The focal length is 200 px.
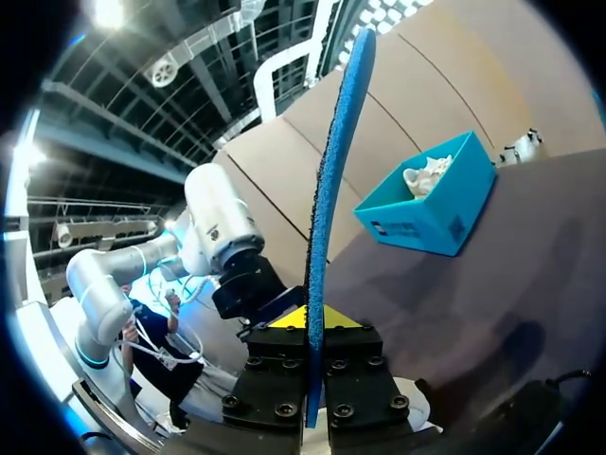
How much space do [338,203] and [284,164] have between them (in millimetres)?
607

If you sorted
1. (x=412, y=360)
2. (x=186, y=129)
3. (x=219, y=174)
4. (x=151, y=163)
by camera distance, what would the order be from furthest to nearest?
(x=186, y=129)
(x=151, y=163)
(x=219, y=174)
(x=412, y=360)

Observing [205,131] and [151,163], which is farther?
[205,131]

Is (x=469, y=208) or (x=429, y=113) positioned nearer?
(x=469, y=208)

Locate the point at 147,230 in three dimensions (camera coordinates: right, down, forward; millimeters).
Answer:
(-6061, -85, 5246)

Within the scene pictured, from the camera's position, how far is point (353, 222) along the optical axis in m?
1.856

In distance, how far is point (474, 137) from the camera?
0.338 m

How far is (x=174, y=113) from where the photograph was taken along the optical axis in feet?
11.138

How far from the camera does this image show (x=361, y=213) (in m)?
0.606

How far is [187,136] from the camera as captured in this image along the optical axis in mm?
4458

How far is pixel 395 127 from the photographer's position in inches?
65.57

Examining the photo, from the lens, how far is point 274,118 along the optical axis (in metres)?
1.713

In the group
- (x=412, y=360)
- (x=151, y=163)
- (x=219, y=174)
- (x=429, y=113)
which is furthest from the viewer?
(x=151, y=163)

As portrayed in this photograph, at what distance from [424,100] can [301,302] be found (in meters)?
2.125

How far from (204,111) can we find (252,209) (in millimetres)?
4851

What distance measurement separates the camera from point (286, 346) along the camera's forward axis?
2.76 inches

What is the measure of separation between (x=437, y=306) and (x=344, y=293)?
12.84 inches

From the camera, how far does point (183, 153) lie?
4.856m

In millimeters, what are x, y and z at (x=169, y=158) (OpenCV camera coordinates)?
(-4480, -2276, 4581)

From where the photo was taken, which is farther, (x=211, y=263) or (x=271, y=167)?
(x=271, y=167)

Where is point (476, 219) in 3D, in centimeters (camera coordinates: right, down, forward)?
(35.9, -3.1, 34.0)

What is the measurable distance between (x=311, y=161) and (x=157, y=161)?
5131 millimetres

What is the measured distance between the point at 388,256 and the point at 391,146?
1.592 meters
